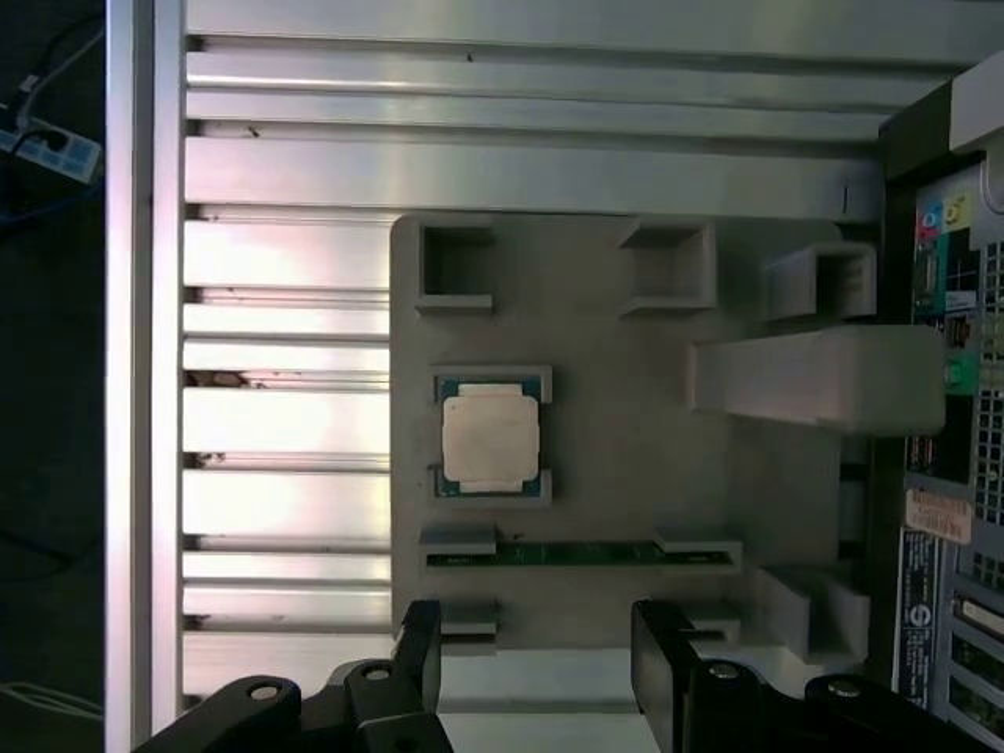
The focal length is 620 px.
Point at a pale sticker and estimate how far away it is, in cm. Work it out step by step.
Location: (938, 516)
Edge pixels: (934, 534), (943, 496)
Size in pixels = sqrt((943 - 934)^2 + (534 - 496)^2) = 39 px
Real size: about 1.8 cm
Depth = focal length * real size / size in pixels = 620 * 1.8 / 39 = 28.6 cm
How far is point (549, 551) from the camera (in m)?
0.287
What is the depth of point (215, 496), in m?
0.299
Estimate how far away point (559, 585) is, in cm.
29.8
